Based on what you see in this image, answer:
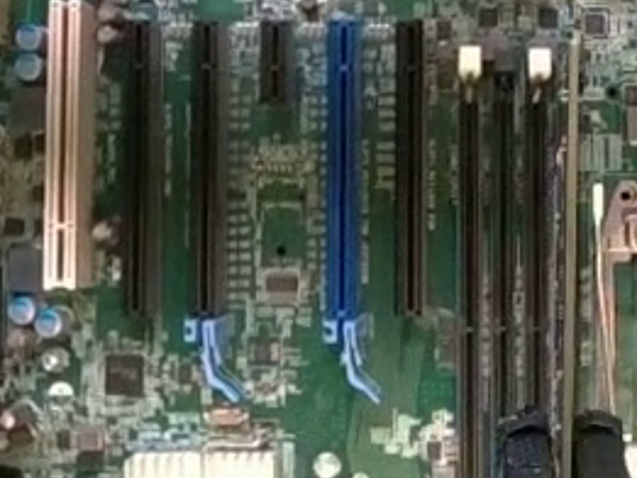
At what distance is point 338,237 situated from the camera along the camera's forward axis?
287 mm

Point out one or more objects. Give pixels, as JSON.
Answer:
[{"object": "ram", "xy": [572, 198]}]

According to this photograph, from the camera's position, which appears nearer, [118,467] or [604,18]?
[604,18]

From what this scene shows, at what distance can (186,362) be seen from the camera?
0.30m

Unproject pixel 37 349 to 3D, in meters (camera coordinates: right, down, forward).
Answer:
(-0.083, 0.033, 0.310)

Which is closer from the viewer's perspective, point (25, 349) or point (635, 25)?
point (635, 25)

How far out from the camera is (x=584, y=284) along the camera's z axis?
28.7cm

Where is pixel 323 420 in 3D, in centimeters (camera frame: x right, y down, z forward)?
(0.2, 5.5, 29.9)

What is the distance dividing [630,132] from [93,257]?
0.548ft

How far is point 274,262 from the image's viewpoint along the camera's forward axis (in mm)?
301

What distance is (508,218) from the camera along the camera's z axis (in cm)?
28.8

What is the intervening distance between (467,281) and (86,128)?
123 mm

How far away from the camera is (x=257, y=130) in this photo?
11.86 inches

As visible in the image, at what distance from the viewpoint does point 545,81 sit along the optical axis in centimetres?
27.8

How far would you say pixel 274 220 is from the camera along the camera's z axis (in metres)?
0.30

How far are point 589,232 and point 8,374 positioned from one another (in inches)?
7.11

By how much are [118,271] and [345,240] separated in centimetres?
7.1
